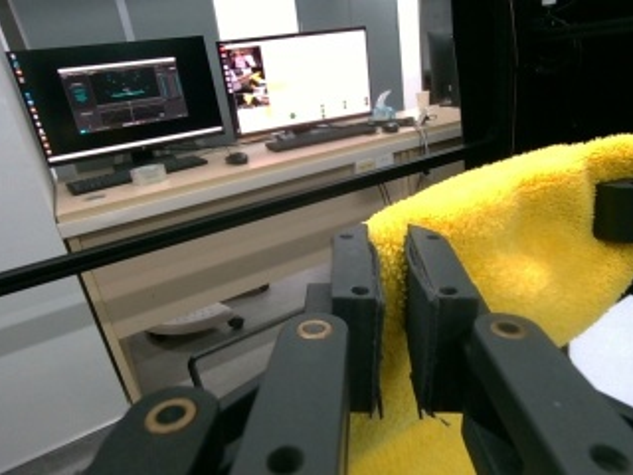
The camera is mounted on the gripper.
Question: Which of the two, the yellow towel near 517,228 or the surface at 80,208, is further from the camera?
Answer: the surface at 80,208

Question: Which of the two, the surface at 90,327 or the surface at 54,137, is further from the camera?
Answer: the surface at 54,137

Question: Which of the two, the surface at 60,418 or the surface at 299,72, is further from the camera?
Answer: the surface at 299,72

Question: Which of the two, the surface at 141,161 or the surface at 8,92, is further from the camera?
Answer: the surface at 141,161

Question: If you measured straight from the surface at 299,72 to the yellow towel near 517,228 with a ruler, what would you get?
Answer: around 1.69 meters

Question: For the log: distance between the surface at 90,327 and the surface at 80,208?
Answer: around 0.34 meters

